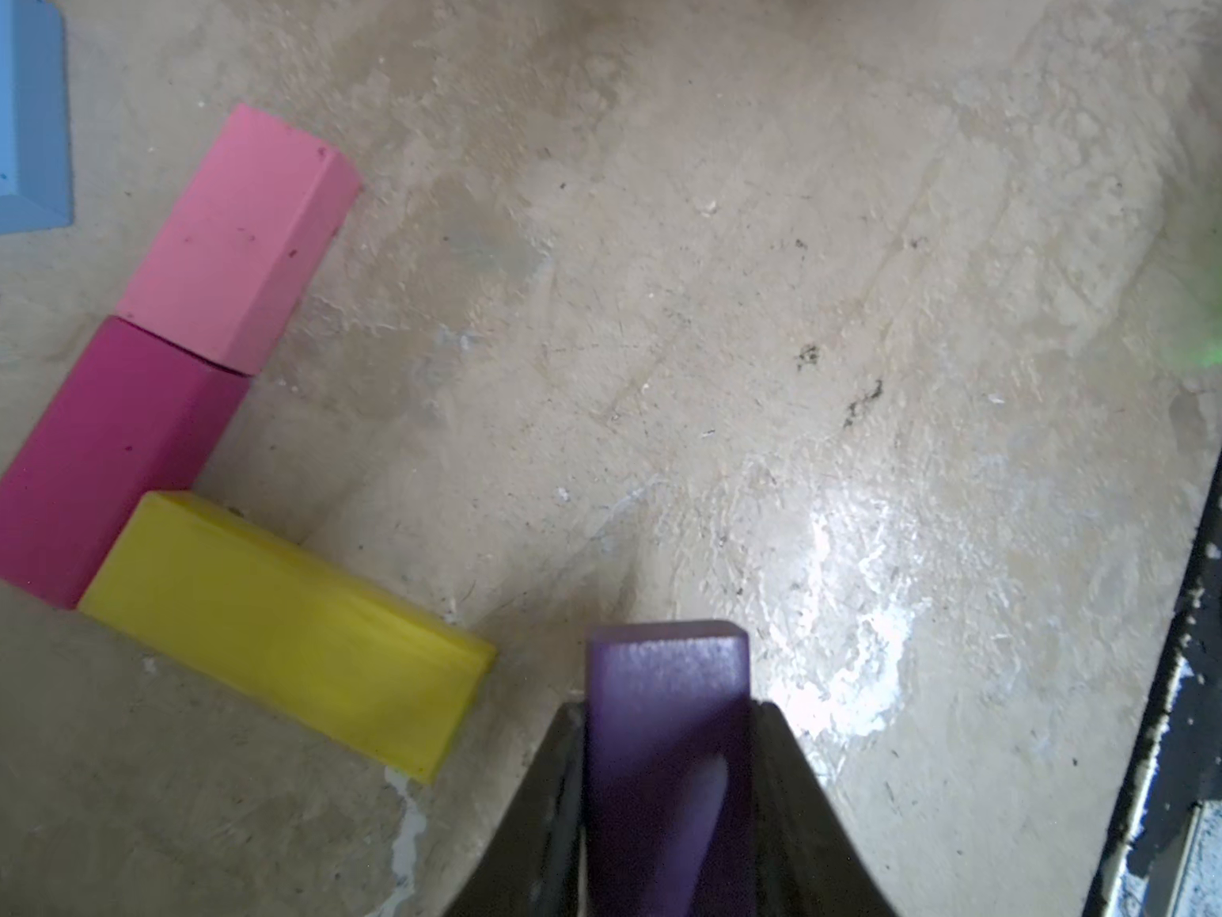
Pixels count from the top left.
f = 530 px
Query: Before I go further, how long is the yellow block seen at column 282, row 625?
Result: 9.0 cm
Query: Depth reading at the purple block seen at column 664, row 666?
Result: 9.2 cm
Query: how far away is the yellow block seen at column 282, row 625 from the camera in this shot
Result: 12.5 cm
